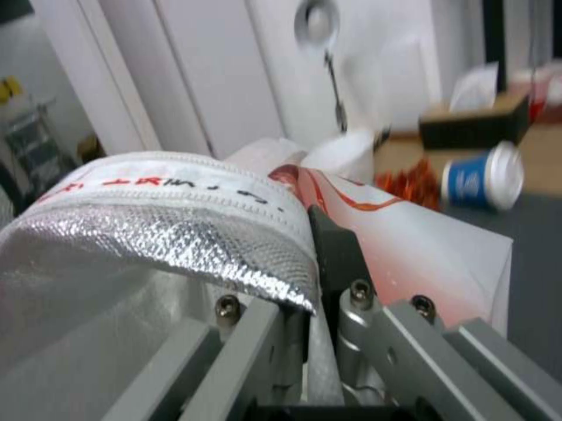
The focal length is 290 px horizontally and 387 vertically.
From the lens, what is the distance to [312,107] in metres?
1.332

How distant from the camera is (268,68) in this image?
1490 mm

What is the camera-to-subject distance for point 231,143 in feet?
5.167

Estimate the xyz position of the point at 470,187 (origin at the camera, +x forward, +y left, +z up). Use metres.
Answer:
(0.547, -0.367, 0.038)

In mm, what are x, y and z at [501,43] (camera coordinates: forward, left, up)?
(782, -615, 357)

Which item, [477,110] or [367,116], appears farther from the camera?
[367,116]

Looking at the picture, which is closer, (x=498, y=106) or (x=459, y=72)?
(x=498, y=106)

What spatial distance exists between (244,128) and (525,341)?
1389 mm

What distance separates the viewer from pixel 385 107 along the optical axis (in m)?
1.009

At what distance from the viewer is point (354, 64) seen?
1.040 meters

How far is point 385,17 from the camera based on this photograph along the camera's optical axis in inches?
34.40

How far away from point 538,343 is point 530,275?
0.101 meters

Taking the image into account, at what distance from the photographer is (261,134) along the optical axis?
1558mm

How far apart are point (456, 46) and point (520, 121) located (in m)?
0.284

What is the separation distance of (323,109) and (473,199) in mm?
822

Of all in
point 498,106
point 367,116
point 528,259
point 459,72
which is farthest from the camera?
point 367,116

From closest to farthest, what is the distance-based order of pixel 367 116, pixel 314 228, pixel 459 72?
1. pixel 314 228
2. pixel 459 72
3. pixel 367 116

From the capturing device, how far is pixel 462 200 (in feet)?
1.863

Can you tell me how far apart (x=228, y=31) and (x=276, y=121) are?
0.417 metres

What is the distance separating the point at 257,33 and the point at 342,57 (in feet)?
1.840

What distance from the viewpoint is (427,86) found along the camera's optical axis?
81.5cm

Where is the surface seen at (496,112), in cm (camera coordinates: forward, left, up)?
(65.0, -49.7, 17.6)

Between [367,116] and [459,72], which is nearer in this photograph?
[459,72]
